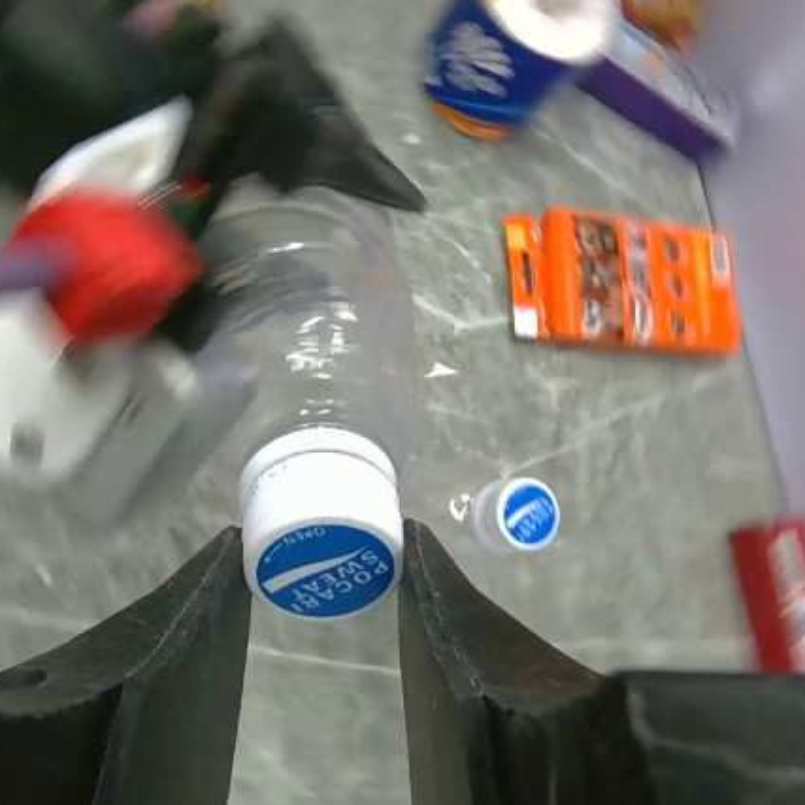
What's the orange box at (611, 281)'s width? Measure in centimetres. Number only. 10.7
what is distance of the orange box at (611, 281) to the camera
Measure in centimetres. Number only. 56.5
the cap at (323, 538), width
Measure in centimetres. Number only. 2.7
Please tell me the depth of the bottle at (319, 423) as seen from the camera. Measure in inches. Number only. 5.4
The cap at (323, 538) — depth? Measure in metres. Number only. 0.124
